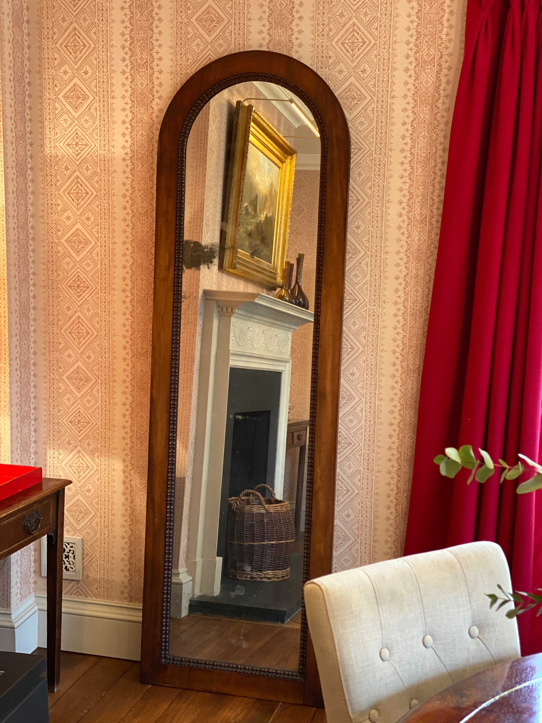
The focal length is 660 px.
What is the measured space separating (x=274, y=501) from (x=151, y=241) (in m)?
1.07

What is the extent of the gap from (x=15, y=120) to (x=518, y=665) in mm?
2376

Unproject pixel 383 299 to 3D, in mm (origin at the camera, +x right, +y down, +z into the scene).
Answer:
(400, -221, 2355)

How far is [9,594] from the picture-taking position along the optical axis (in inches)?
97.7

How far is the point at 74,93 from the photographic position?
253 cm

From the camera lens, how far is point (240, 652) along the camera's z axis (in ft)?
7.59

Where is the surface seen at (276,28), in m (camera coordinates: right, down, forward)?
(0.02, -1.20, 2.38)

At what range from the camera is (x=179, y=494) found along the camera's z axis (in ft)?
7.78

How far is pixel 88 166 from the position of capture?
2535 millimetres

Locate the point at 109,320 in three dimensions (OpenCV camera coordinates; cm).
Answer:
(-62, -16, 256)

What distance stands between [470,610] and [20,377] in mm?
1891

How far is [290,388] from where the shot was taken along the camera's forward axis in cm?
229

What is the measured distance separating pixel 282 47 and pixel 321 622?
2000 mm

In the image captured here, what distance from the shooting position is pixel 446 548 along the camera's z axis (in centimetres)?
149

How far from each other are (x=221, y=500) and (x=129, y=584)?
60 cm

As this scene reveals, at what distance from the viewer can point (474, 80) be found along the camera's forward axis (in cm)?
215

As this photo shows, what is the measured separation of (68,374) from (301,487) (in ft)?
3.37

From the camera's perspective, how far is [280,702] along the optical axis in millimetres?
2281
